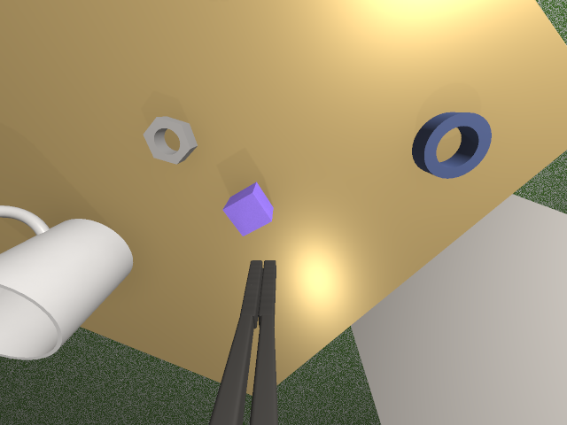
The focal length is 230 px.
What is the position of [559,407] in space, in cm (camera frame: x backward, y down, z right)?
(-31.4, 27.2, 38.5)

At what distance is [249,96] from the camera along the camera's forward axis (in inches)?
7.10

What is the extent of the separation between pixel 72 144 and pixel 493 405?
666mm

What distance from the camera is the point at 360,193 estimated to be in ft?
0.703

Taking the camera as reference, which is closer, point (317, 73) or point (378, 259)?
point (317, 73)

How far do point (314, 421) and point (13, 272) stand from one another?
2.441m

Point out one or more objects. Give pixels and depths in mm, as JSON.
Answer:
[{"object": "nut", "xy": [159, 142], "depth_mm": 186}, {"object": "cube", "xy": [249, 209], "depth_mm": 188}, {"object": "mug", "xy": [55, 282], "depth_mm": 169}]

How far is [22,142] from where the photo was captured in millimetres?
195

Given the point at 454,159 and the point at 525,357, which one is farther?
the point at 525,357

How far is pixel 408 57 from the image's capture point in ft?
0.555

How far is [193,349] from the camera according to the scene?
0.309 meters

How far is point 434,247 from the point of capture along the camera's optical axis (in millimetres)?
240

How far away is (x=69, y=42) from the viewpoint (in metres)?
0.165

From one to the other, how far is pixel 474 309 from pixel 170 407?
228.4 cm

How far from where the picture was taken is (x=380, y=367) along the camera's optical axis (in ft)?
1.815

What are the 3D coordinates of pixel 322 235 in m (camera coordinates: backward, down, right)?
(-0.234, 0.024, 0.040)

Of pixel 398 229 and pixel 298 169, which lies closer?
pixel 298 169

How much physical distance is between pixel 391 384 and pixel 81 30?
0.740m
